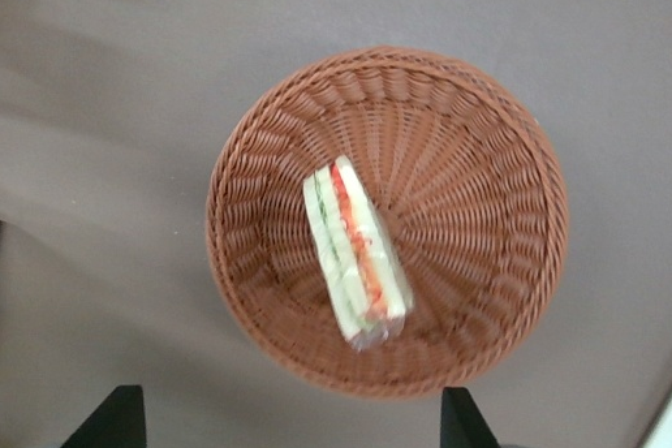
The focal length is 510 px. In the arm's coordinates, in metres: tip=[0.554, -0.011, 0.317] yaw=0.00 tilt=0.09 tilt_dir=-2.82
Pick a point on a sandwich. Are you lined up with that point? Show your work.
Sandwich: at (358, 254)
Where the gripper would land: (340, 245)
Offset right in the picture: about 0.014 m
Offset up in the picture: about -0.005 m
Picture right, in the arm's axes = (cos(yaw), sin(yaw)) = (cos(0.00), sin(0.00)) = (1.000, 0.000)
Picture up, in the arm's axes = (-sin(yaw), cos(yaw)) = (0.000, 1.000)
Move = offset right * picture right + offset up * picture up = 0.014 * (1.000, 0.000) + (-0.005) * (0.000, 1.000) = (0.014, -0.005) m
Goal = tip + move = (0.554, -0.011) + (0.014, -0.005) = (0.568, -0.016) m
Length of the move = sqrt(0.014^2 + (-0.005)^2) = 0.015 m
Lined up (within 0.02 m)? 0.015 < 0.02, so yes
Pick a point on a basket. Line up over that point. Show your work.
Basket: at (489, 173)
Where the gripper would land: (340, 245)
Offset right in the picture: about 0.124 m
Offset up in the picture: about 0.047 m
Picture right, in the arm's axes = (cos(yaw), sin(yaw)) = (cos(0.00), sin(0.00)) = (1.000, 0.000)
Picture up, in the arm's axes = (-sin(yaw), cos(yaw)) = (0.000, 1.000)
Move = offset right * picture right + offset up * picture up = 0.124 * (1.000, 0.000) + 0.047 * (0.000, 1.000) = (0.124, 0.047) m
Goal = tip + move = (0.554, -0.011) + (0.124, 0.047) = (0.678, 0.036) m
Length of the move = sqrt(0.124^2 + 0.047^2) = 0.133 m
Lined up before moving (within 0.02 m)? 0.133 >= 0.02, so no
